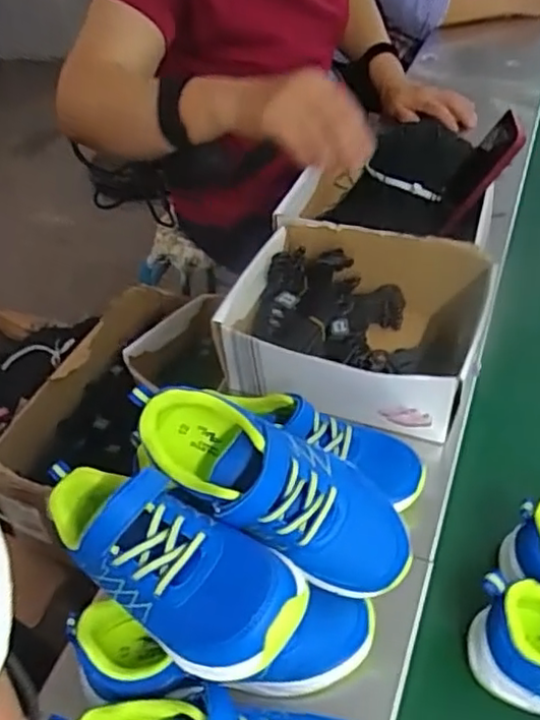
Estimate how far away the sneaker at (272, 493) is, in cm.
44.8
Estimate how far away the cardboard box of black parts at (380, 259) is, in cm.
66.4
